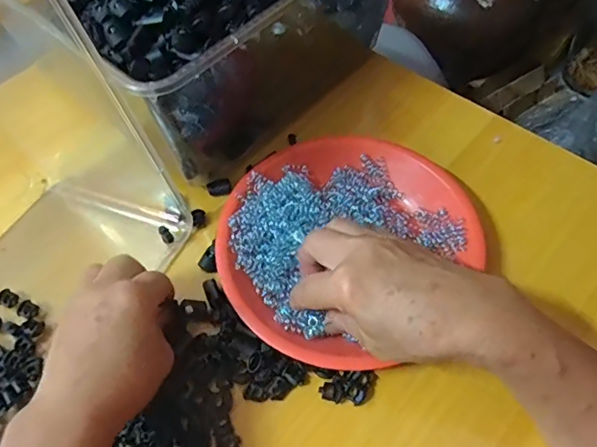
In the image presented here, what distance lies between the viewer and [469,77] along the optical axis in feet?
3.463

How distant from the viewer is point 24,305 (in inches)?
14.16

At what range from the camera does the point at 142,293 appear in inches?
11.14

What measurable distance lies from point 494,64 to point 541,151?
0.678 meters

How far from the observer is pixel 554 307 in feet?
1.168

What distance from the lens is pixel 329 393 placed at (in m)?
0.321

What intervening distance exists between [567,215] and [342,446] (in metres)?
0.298

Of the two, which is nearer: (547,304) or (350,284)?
(350,284)

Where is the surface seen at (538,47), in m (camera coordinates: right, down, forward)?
(0.512, -0.377, 1.029)

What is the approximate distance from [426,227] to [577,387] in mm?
160

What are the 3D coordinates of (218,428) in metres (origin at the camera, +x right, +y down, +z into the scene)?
(-0.053, 0.135, 0.317)

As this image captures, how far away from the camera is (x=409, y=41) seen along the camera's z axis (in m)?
0.814

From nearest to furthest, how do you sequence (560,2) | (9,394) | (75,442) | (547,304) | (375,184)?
(75,442) < (9,394) < (547,304) < (375,184) < (560,2)

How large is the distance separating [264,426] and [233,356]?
0.050m

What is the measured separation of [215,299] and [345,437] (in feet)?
0.446

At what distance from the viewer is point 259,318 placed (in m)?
0.330

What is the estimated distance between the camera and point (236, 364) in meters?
0.328

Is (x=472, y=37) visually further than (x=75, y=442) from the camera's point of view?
Yes

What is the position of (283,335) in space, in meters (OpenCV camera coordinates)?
(-0.010, 0.076, 0.324)

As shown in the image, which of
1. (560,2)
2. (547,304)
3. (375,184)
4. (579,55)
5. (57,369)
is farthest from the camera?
(579,55)

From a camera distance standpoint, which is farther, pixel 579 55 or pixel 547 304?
pixel 579 55

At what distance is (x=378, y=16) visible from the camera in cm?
46.7

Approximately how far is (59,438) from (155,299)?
0.088m
